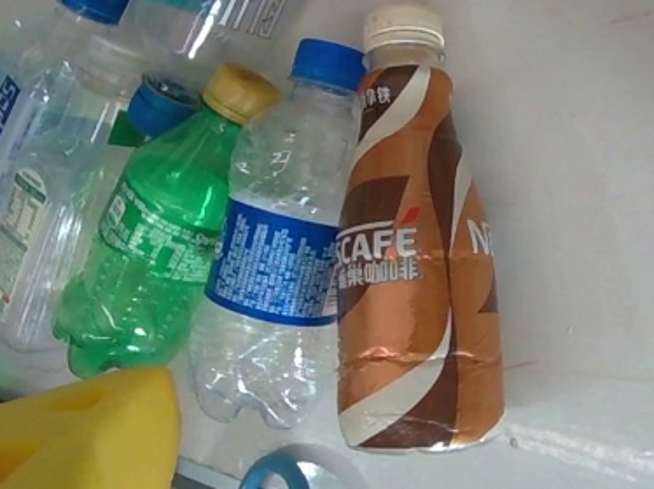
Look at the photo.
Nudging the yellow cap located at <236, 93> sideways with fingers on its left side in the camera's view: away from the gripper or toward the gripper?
toward the gripper
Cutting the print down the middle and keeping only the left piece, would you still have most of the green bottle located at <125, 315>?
yes
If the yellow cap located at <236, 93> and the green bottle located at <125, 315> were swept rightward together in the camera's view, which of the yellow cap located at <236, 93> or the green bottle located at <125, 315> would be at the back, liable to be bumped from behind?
the green bottle
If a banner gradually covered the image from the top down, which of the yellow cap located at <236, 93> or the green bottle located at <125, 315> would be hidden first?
the yellow cap
